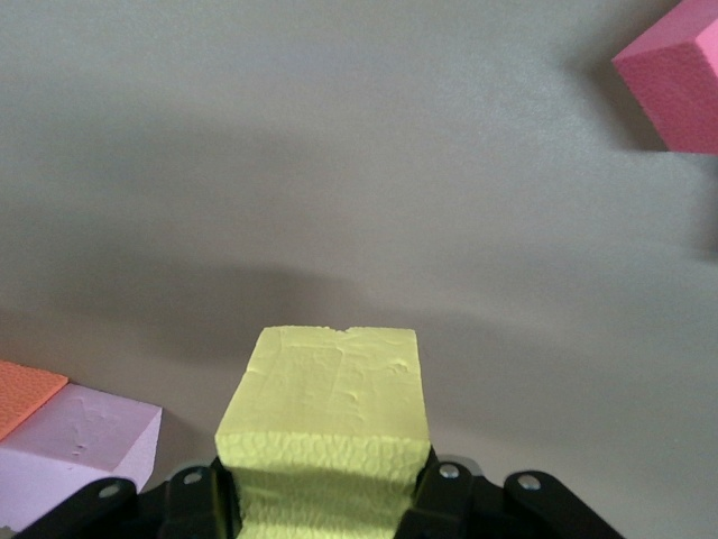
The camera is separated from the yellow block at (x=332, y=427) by 11.3 centimeters.
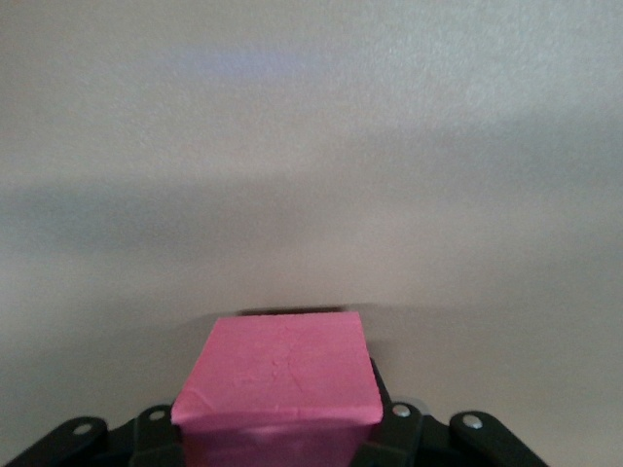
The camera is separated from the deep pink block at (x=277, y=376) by 11.8 centimeters.
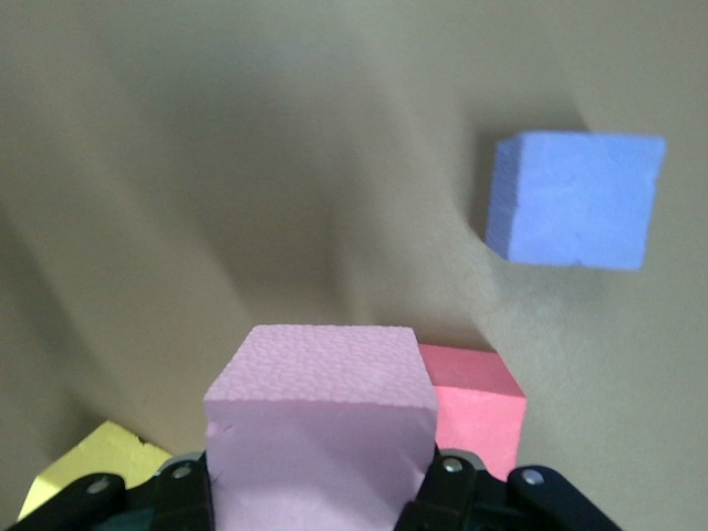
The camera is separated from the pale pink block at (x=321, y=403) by 10.6 centimeters.
